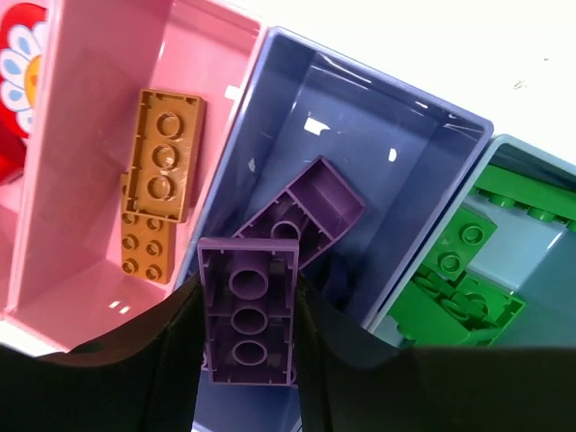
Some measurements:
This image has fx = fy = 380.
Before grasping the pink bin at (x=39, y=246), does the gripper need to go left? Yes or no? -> yes
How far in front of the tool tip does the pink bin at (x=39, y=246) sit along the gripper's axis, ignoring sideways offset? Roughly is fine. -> 0.03 m
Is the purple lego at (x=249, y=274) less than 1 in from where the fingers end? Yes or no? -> yes
